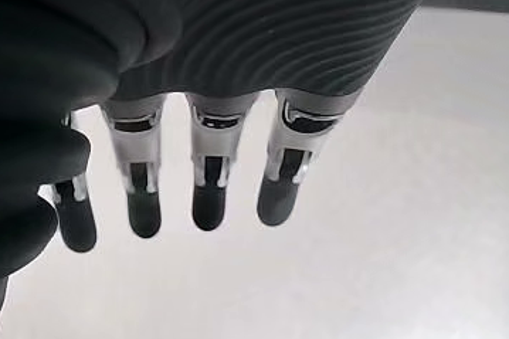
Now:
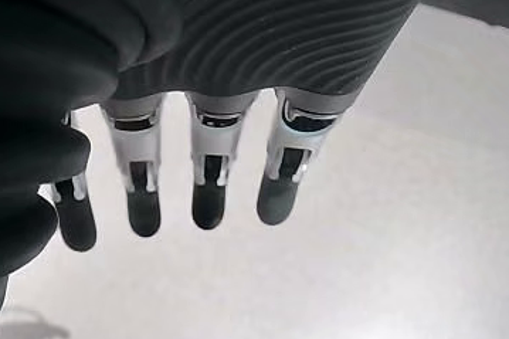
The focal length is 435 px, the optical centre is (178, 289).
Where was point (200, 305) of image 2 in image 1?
[301, 314]
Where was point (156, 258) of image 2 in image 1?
[251, 276]
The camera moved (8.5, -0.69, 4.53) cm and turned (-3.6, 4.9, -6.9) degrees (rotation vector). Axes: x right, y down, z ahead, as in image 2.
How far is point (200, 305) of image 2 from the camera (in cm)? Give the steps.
Match in image 1: (301, 314)
Lens distortion: small
With the camera's turn undone = (301, 314) rotated by (3.6, -4.9, 6.9) degrees = (259, 299)
Shift in x = 259 − 200 = 59 px
Pixels from centre = 259 − 178 = 81 px
Depth = (focal length × move right − pixels from centre × move ahead) / shift = (435 × 8.5 − 81 × 4.53) / 59 = (3697.5 − 366.93) / 59 = 3330.57 / 59 = 56.5 cm
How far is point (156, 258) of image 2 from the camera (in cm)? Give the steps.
Match in image 1: (251, 276)
Lens distortion: small
With the camera's turn undone = (251, 276) rotated by (3.6, -4.9, 6.9) degrees = (216, 255)
Shift in x = 216 − 156 = 60 px
Pixels from centre = 216 − 178 = 38 px
Depth = (focal length × move right − pixels from centre × move ahead) / shift = (435 × 8.5 − 38 × 4.53) / 60 = (3697.5 − 172.14) / 60 = 3525.36 / 60 = 58.8 cm
